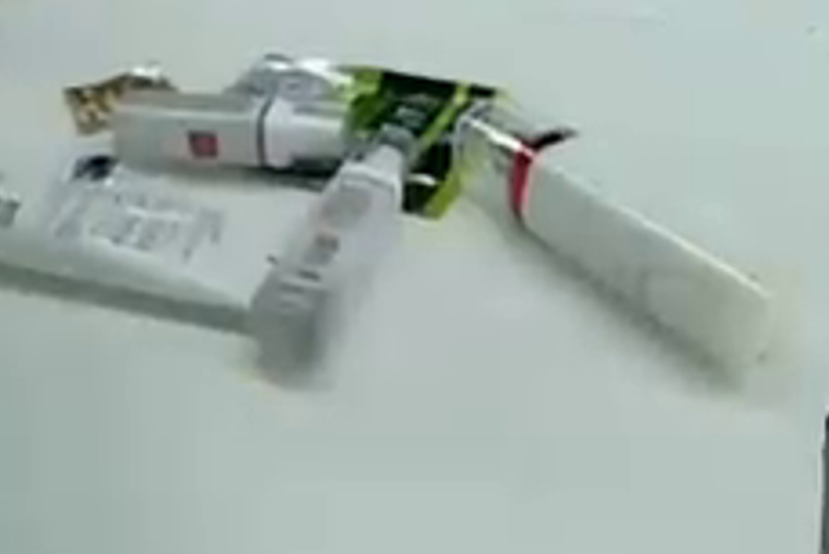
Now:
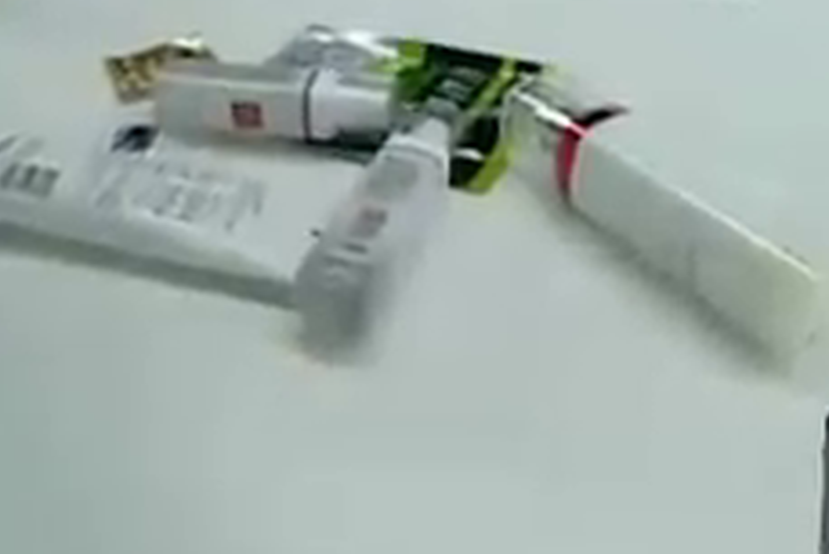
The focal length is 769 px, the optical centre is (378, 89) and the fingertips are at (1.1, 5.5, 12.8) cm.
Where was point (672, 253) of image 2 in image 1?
[623, 273]
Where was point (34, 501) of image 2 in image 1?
[4, 526]
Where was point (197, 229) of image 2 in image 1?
[154, 258]
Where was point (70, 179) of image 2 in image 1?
[31, 209]
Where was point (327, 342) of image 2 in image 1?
[283, 367]
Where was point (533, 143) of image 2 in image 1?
[486, 167]
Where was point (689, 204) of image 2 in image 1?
[639, 224]
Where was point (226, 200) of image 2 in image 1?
[183, 229]
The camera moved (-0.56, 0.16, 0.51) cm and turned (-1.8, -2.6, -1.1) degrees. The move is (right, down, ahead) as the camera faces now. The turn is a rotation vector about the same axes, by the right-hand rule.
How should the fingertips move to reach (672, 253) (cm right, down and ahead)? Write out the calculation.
Same point in image 1: (623, 273)
Lens distortion: too large to triangulate
Depth by eye ≈ 27.1 cm
Right of the camera ≈ 11.1 cm
Down from the camera ≈ 6.2 cm
From the fingertips = (right, down, depth) - fingertips = (11.1, 6.2, 27.1) - (1.1, 5.5, 12.8) = (10.0, 0.7, 14.3) cm
Between the fingers? no
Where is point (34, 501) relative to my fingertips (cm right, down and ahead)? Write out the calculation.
Same point in image 1: (4, 526)
Lens distortion: too large to triangulate
Depth by eye ≈ 19.6 cm
Right of the camera ≈ -10.6 cm
Down from the camera ≈ 12.8 cm
From the fingertips = (right, down, depth) - fingertips = (-10.6, 12.8, 19.6) - (1.1, 5.5, 12.8) = (-11.7, 7.3, 6.8) cm
Between the fingers? no
